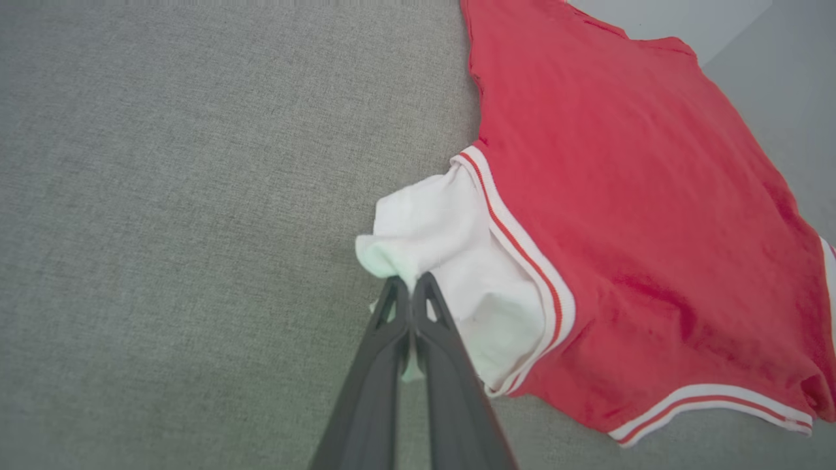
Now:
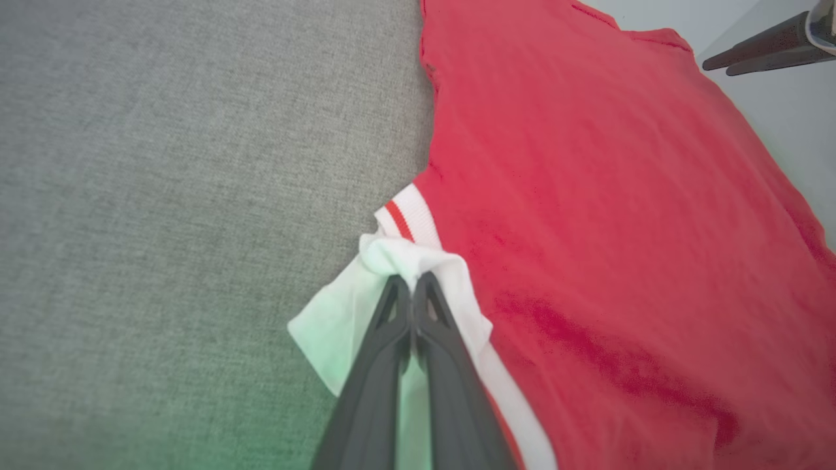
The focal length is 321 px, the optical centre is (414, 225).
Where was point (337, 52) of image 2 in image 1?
[414, 66]
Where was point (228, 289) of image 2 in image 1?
[361, 208]
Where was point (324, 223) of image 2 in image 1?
[414, 173]
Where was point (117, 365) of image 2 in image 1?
[303, 245]
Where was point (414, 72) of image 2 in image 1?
[465, 79]
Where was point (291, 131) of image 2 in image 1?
[390, 117]
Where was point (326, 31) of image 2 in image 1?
[405, 52]
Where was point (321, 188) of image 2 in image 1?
[411, 153]
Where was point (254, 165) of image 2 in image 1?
[370, 137]
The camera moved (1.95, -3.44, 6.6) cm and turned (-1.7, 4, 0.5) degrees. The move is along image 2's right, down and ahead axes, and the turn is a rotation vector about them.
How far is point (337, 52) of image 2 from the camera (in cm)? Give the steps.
Same point in image 1: (414, 66)
Lens distortion: small
Corrected for the turn = (414, 66) rotated by (1.7, -4, -0.5) degrees = (390, 54)
Parallax in x = 390 - 337 = 53 px
Pixels from centre = 390 - 414 = -24 px
Depth = (focal length × move right - pixels from centre × move ahead) / parallax = (321 × 1.95 - (-24) × 6.6) / 53 = (625.95 - (-158.4)) / 53 = 784.35 / 53 = 14.8 cm
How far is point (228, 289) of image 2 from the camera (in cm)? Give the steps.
Same point in image 1: (361, 208)
Lens distortion: small
Corrected for the turn = (361, 208) rotated by (1.7, -4, -0.5) degrees = (337, 199)
Parallax in x = 337 - 228 = 109 px
Pixels from centre = 337 - 414 = -77 px
Depth = (focal length × move right - pixels from centre × move ahead) / parallax = (321 × 1.95 - (-77) × 6.6) / 109 = (625.95 - (-508.2)) / 109 = 1134.15 / 109 = 10.4 cm
